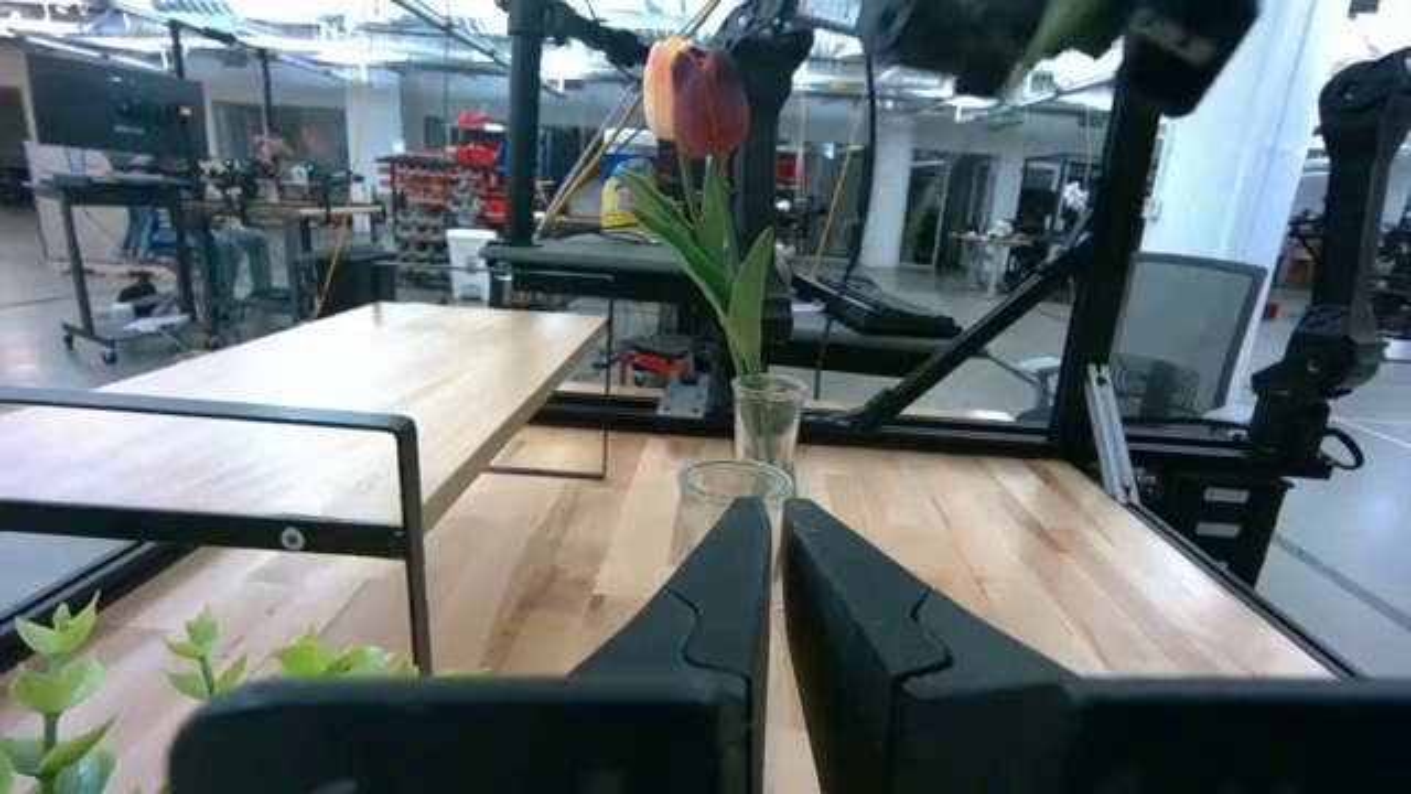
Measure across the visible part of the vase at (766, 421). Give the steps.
Physical span ~ 4.1 cm
Endpoints: (736, 416), (799, 427)
Apparent span = sqrt((799 - 736)**2 + (427 - 416)**2) = 64 px
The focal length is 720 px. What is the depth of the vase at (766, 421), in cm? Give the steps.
Distance from the camera = focal length * physical span / apparent span = 720 * 4.1 / 64 = 46.1 cm
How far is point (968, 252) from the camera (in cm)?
364.1
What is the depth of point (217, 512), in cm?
23.5
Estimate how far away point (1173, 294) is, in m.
2.21
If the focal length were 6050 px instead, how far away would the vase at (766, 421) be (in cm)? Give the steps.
Distance from the camera = focal length * physical span / apparent span = 6050 * 4.1 / 64 = 387.6 cm
